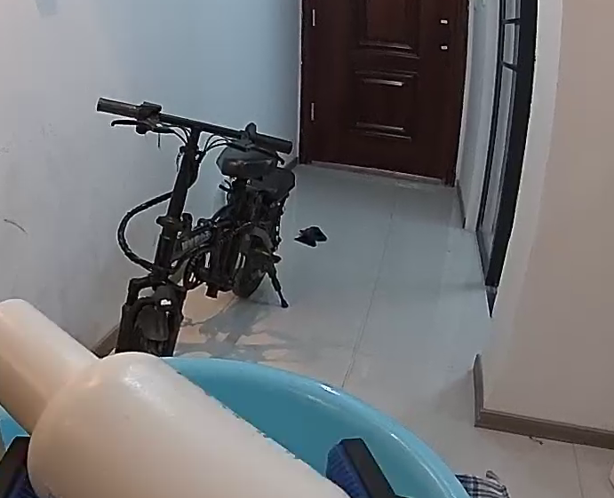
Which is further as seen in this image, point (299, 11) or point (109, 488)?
point (299, 11)

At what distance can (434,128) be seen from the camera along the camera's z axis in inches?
148.66

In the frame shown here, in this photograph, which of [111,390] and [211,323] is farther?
[211,323]

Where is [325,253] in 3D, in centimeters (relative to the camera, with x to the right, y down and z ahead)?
(9.1, 2.1, 266.1)

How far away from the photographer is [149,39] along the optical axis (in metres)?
1.717

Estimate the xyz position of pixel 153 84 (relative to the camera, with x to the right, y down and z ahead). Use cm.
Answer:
(-51.5, -58.6, 180.3)

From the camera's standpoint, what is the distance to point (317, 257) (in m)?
2.606

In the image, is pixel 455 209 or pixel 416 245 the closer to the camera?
pixel 416 245

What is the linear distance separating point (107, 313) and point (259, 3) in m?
1.941

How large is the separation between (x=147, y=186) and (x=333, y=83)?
2.316m

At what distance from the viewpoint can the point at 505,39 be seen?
2.508 metres

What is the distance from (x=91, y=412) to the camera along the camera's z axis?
82mm

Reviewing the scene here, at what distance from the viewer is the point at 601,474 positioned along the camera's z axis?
1383mm

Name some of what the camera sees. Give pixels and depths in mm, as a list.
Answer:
- white plastic bottle (179, 469): 79 mm
- round blue plastic basin (412, 448): 283 mm

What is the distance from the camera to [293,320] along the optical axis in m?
2.068

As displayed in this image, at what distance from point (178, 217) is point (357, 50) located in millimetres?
2794

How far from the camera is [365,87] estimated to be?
148.68 inches

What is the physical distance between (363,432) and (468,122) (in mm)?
3508
